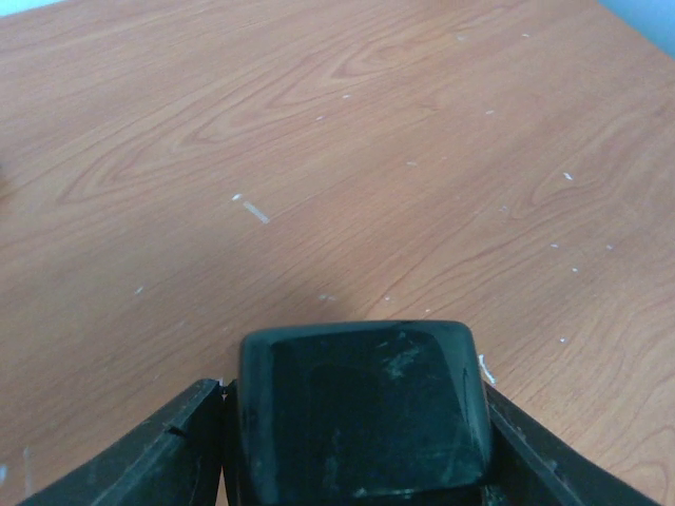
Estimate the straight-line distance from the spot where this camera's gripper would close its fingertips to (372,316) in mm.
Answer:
182

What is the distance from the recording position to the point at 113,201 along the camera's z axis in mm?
287

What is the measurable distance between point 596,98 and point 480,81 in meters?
0.120

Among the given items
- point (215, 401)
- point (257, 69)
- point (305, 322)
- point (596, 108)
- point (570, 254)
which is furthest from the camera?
point (596, 108)

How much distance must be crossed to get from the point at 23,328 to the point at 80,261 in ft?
0.163

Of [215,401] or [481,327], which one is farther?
[481,327]

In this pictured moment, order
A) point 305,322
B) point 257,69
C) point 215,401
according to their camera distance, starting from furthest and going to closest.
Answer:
point 257,69, point 305,322, point 215,401

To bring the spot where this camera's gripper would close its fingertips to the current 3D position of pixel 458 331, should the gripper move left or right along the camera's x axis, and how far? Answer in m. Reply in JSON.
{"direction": "right", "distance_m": 0.023}

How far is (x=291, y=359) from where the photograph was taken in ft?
0.246

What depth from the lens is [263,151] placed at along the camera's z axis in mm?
322

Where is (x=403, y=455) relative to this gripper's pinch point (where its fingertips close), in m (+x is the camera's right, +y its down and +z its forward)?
(0.010, -0.001, -0.026)

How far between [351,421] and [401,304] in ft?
0.707

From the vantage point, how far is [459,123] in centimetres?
36.2

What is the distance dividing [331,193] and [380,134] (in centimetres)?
7.4

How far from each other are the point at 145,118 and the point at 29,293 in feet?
0.503

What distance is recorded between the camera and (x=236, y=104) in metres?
0.339

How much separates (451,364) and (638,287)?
1.042 feet

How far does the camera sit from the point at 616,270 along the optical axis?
316 millimetres

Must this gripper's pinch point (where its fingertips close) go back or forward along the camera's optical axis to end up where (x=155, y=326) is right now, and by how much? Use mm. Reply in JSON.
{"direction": "forward", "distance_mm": 160}

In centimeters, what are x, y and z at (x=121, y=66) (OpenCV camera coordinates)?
(-17.7, -15.6, 34.1)

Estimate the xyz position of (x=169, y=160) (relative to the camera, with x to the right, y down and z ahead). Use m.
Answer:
(-0.123, -0.070, 0.308)

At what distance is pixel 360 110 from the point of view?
0.354 metres

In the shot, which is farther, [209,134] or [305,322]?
[209,134]

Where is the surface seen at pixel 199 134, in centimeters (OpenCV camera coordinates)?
(-10.5, -9.4, 32.1)

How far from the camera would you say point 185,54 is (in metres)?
0.356

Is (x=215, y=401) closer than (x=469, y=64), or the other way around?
(x=215, y=401)

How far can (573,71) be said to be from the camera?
1.360 feet
